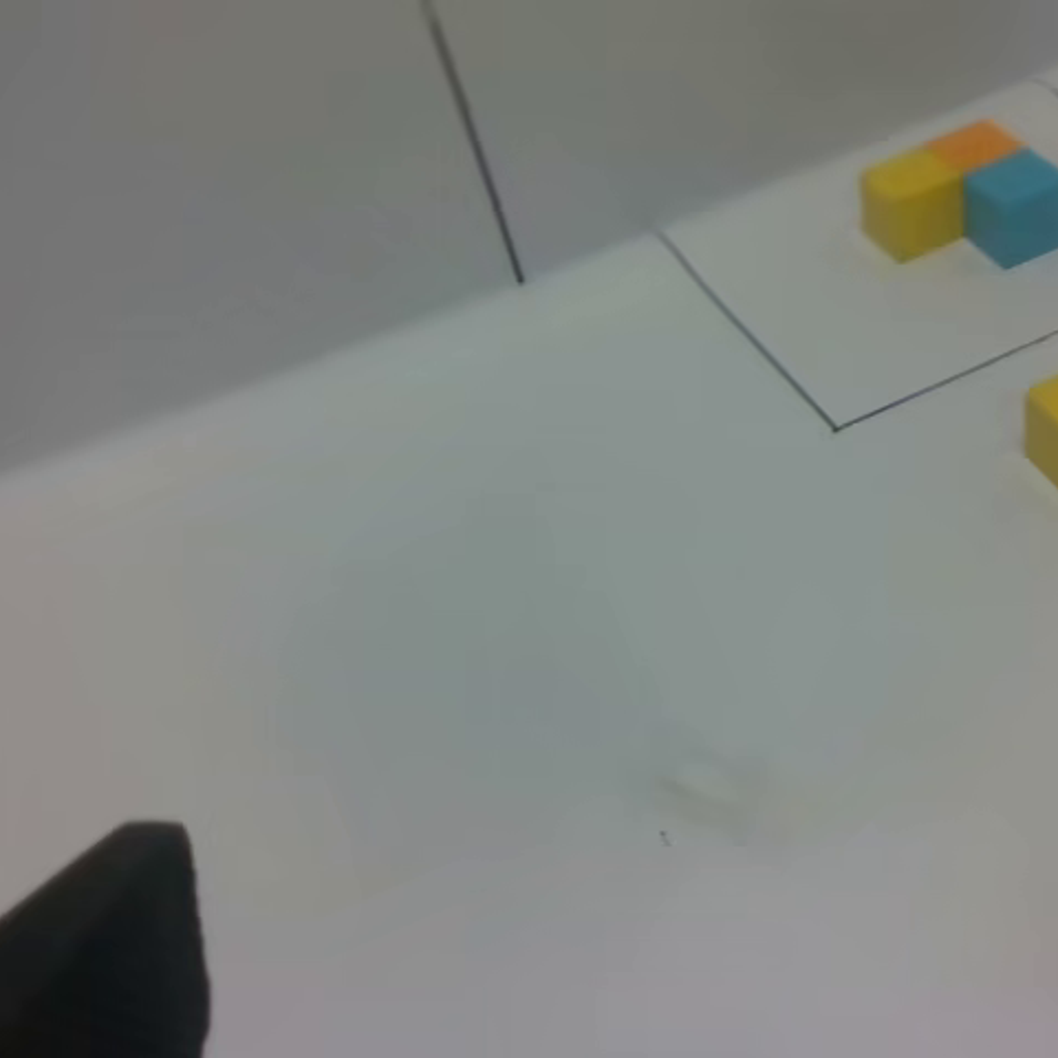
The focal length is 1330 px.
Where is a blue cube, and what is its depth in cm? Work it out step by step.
Location: (1015, 197)
Endpoints: (1000, 161), (1037, 253)
Size in the image = √((1037 - 1000)² + (253 - 161)²) = 99 px
Real size ≈ 5.2 cm
Distance from the camera = focal length × real size / size in the image = 1330 × 5.2 / 99 = 69.9 cm
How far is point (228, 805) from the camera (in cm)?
56.6
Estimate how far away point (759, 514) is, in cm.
62.2
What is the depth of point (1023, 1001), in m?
0.442
